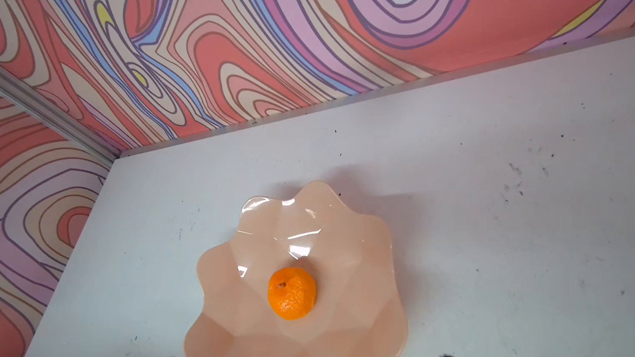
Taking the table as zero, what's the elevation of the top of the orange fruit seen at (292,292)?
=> 4.8 cm
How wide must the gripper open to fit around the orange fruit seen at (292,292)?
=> 5.6 cm
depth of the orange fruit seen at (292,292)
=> 32.0 cm
